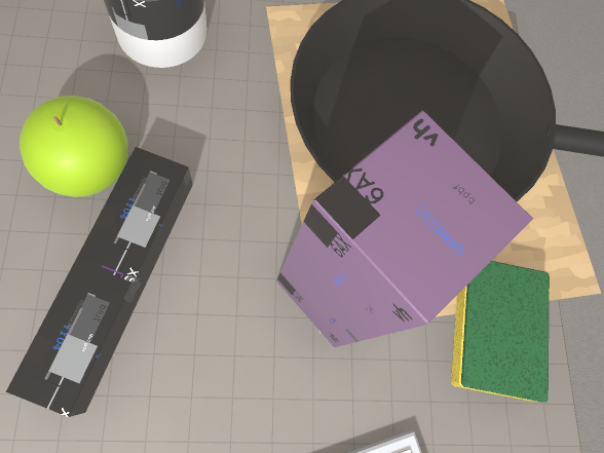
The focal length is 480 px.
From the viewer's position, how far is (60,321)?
0.339 m

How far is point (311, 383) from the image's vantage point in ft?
1.280

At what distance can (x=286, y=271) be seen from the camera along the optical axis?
0.355 metres

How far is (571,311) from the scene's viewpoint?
1327 mm

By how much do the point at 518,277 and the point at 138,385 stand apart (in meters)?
0.322

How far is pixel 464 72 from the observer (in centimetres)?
49.3

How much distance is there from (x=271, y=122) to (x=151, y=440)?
0.950ft

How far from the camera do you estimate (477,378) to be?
1.258 feet

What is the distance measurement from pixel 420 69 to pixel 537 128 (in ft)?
0.406

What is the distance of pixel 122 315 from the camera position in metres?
0.361

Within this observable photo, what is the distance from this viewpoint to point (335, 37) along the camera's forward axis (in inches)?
18.21

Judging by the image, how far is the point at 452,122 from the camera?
1.553ft

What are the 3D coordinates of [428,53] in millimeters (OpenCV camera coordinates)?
(128, -175, 494)

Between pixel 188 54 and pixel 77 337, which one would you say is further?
pixel 188 54

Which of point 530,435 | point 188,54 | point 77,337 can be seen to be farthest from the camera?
point 188,54

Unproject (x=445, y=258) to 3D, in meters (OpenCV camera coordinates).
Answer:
(0.063, 0.014, 0.217)

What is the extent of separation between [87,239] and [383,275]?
9.73 inches

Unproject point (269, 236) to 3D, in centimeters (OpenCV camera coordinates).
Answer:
(-2.9, 0.9, 42.1)

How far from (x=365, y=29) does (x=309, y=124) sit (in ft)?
0.407

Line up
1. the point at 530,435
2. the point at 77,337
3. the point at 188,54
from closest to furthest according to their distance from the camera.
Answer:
the point at 77,337 < the point at 530,435 < the point at 188,54

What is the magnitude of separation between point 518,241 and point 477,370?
133 millimetres

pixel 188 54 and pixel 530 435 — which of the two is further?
pixel 188 54
